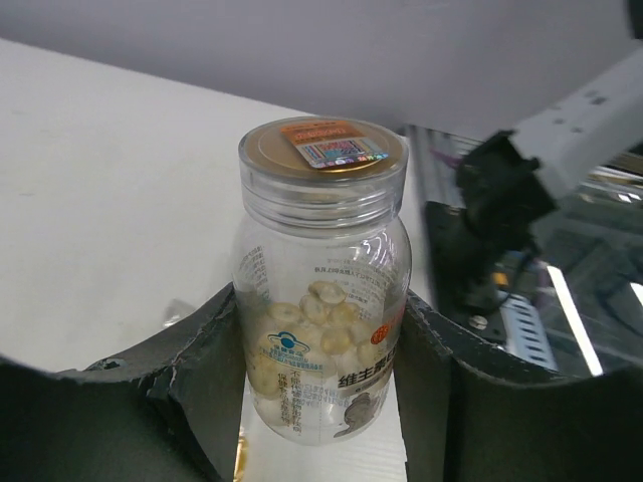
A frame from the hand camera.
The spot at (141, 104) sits 0.529 meters from the camera.
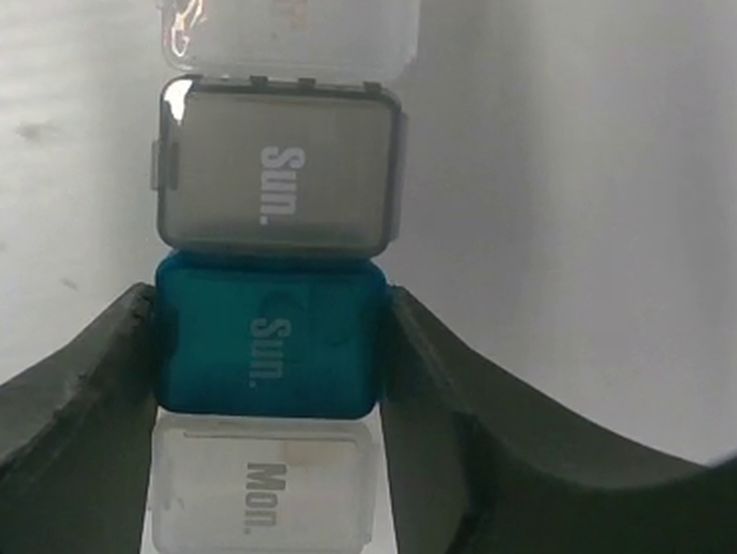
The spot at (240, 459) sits 0.147 meters from the camera.
